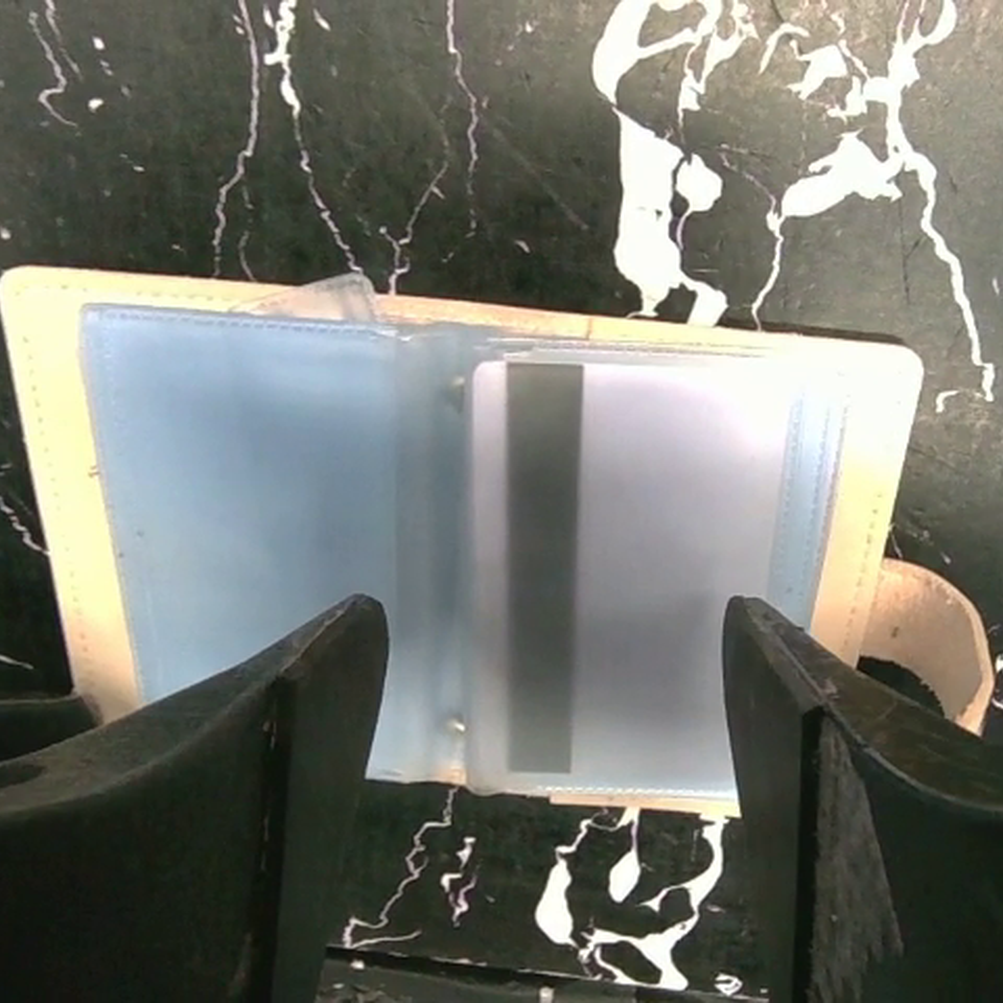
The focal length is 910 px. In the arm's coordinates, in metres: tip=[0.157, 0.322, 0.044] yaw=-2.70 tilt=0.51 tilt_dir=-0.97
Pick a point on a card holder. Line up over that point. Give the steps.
Card holder: at (546, 490)
Where the gripper would land: (562, 559)
Offset right in the image ≈ -0.003 m
Offset up in the image ≈ 0.014 m
Image right, in the arm's axes = (cos(yaw), sin(yaw)) = (cos(-2.70), sin(-2.70)) = (-0.904, -0.427)
Image up, in the arm's axes = (-sin(yaw), cos(yaw)) = (0.427, -0.904)
Move = offset right × image right + offset up × image up = -0.003 × (-0.904, -0.427) + 0.014 × (0.427, -0.904) = (0.009, -0.011) m
Target = tip + move = (0.157, 0.322) + (0.009, -0.011) = (0.166, 0.311) m
Length of the move = √(0.009² + (-0.011)²) = 0.014 m
Lined up to begin with (within 0.02 m)? 0.014 < 0.02, so yes
